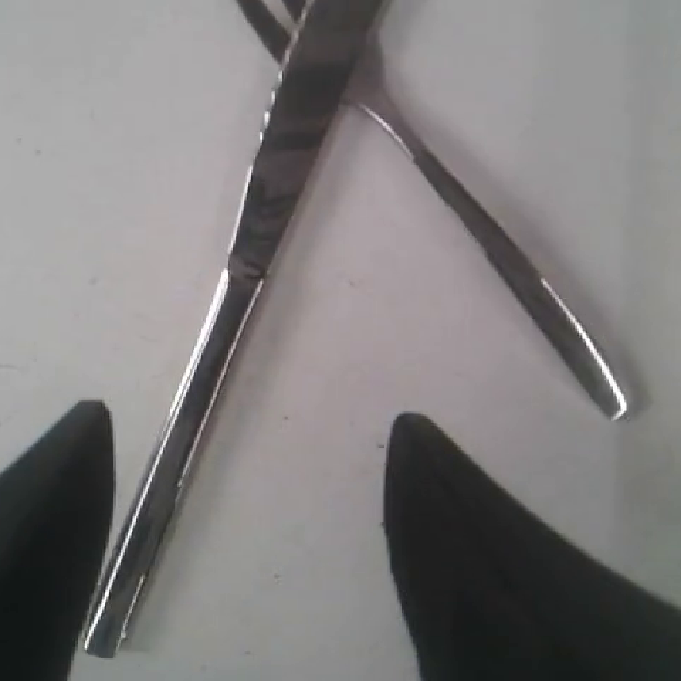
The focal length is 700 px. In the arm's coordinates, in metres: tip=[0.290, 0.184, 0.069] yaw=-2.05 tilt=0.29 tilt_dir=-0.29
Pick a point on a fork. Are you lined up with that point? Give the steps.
Fork: at (368, 95)
Spot straight below the gripper: (264, 414)
Gap right in the picture ≈ 0.023 m
Gap up in the picture ≈ 0.081 m
Picture right, in the arm's axes = (cos(yaw), sin(yaw)) = (cos(-2.05), sin(-2.05)) = (-0.461, -0.887)
Picture up, in the arm's axes = (-sin(yaw), cos(yaw)) = (0.887, -0.461)
Move = gap right × picture right + gap up × picture up = 0.023 × (-0.461, -0.887) + 0.081 × (0.887, -0.461) = (0.061, -0.058) m
New position = tip + move = (0.290, 0.184) + (0.061, -0.058) = (0.351, 0.126) m
Length of the move = √(0.061² + (-0.058)²) = 0.084 m
Lined up (within 0.02 m)? 0.084 ≥ 0.02, so no
